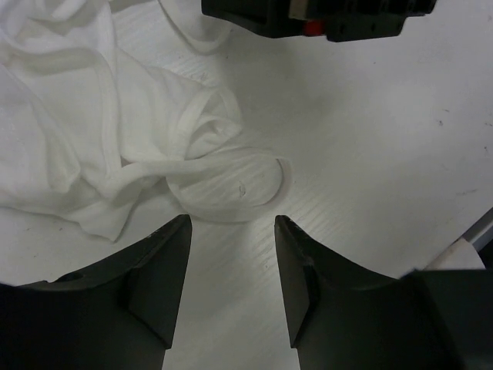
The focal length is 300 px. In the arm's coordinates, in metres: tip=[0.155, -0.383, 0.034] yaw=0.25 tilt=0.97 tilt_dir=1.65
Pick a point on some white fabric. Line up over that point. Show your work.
White fabric: at (85, 109)
Going straight down, the gripper lands at: (222, 221)
Offset right in the picture: about -0.074 m
Offset up in the picture: about 0.060 m
Picture right, in the arm's axes = (cos(yaw), sin(yaw)) = (cos(0.25), sin(0.25)) = (0.969, 0.247)
Picture up, in the arm's axes = (-sin(yaw), cos(yaw)) = (-0.247, 0.969)
Move = offset right * picture right + offset up * picture up = -0.074 * (0.969, 0.247) + 0.060 * (-0.247, 0.969) = (-0.087, 0.040) m
New position = tip + move = (0.155, -0.383) + (-0.087, 0.040) = (0.068, -0.343) m
Distance to move = sqrt((-0.087)^2 + 0.040^2) = 0.096 m
Lined up before the move (within 0.02 m)? 0.096 >= 0.02, so no
